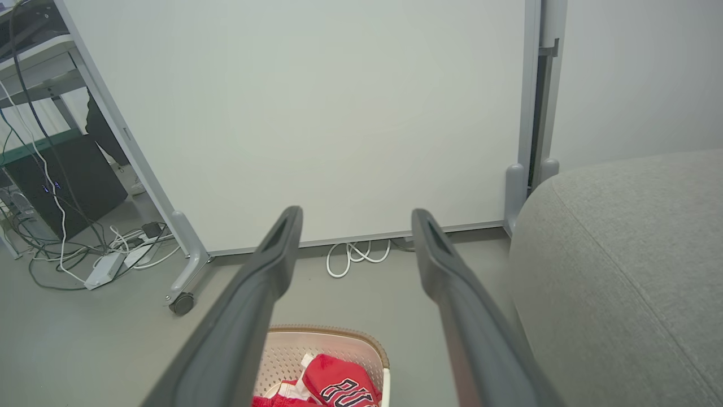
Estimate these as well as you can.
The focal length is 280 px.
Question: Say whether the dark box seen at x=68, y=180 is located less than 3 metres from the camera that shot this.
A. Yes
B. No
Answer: A.

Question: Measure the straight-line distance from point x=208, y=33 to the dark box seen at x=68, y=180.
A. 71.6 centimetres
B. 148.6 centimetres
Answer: B.

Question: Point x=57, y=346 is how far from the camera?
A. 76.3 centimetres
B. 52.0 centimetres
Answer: A.

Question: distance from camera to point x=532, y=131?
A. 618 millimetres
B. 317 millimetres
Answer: A.

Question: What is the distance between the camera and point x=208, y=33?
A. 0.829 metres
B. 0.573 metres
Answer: B.

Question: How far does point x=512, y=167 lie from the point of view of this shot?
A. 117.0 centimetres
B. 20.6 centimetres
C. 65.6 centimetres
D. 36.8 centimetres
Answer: C.

